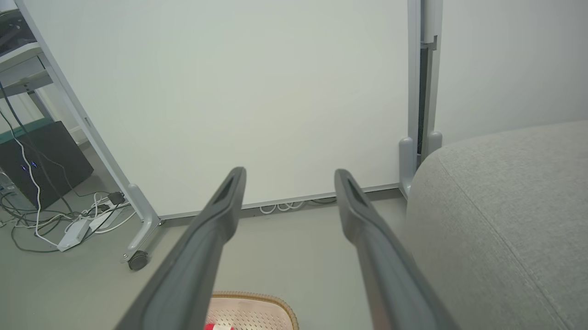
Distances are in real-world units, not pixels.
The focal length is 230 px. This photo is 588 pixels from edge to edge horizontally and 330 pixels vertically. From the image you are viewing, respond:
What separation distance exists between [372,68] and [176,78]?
525 mm

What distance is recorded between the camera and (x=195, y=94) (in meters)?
0.630

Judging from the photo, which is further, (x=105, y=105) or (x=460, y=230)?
(x=105, y=105)

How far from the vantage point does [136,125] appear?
68.9 centimetres

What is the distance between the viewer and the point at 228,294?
442 mm

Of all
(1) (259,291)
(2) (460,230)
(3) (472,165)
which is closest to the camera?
(2) (460,230)

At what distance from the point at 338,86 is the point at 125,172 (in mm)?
776

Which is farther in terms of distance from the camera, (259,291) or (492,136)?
(259,291)

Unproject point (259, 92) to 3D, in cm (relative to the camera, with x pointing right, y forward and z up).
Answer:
(-9.1, 61.7, 19.5)

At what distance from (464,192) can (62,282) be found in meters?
1.255

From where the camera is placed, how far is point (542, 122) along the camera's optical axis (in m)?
0.608

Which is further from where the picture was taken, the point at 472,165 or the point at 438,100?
the point at 438,100

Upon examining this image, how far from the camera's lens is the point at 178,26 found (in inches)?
21.56

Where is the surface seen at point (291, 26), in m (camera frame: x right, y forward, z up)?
(-0.003, 0.534, 0.328)

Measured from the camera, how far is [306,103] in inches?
24.59

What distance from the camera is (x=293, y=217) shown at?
82.4cm

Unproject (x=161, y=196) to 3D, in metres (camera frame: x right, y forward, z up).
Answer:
(-0.489, 0.829, -0.126)

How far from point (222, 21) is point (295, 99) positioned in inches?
10.17

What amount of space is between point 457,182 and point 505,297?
0.535 feet

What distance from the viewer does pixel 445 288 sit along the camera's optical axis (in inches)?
12.03

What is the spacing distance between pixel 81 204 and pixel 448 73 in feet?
6.097

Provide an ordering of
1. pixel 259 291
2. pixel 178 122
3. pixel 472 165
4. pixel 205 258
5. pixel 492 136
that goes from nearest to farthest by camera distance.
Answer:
pixel 205 258 → pixel 472 165 → pixel 492 136 → pixel 259 291 → pixel 178 122

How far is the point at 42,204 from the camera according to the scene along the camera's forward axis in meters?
1.265
